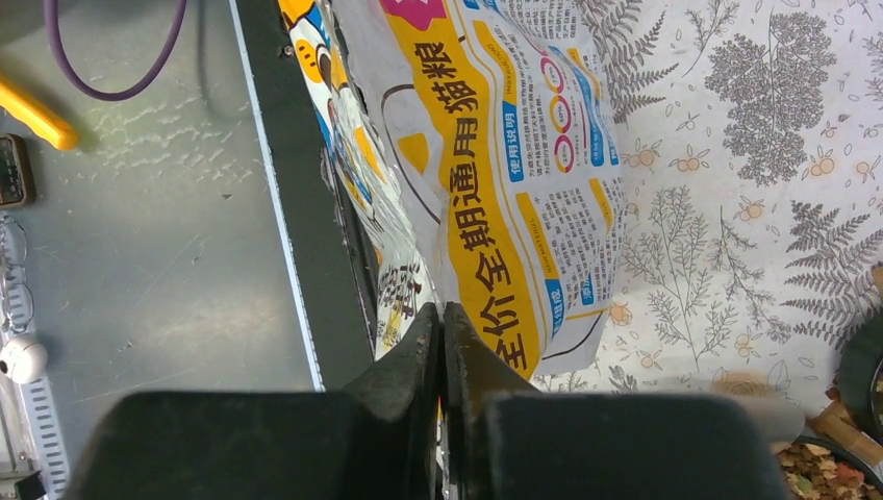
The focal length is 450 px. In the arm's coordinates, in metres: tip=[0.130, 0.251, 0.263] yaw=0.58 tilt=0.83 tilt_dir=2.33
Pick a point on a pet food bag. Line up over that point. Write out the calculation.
Pet food bag: at (455, 85)
Going straight down, the gripper lands at: (503, 257)
Gap right in the image ~ -0.001 m
Gap up in the image ~ 0.082 m
Image right, in the arm's axes = (cos(yaw), sin(yaw)) = (cos(0.58), sin(0.58)) = (0.836, 0.548)
Image up, in the arm's axes = (-sin(yaw), cos(yaw)) = (-0.548, 0.836)
Move = gap right * image right + gap up * image up = -0.001 * (0.836, 0.548) + 0.082 * (-0.548, 0.836) = (-0.046, 0.068) m
Target = tip + move = (0.130, 0.251) + (-0.046, 0.068) = (0.084, 0.319) m
Length of the move = sqrt((-0.046)**2 + 0.068**2) = 0.082 m
Lined up to begin with (within 0.02 m)? 0.082 >= 0.02, so no
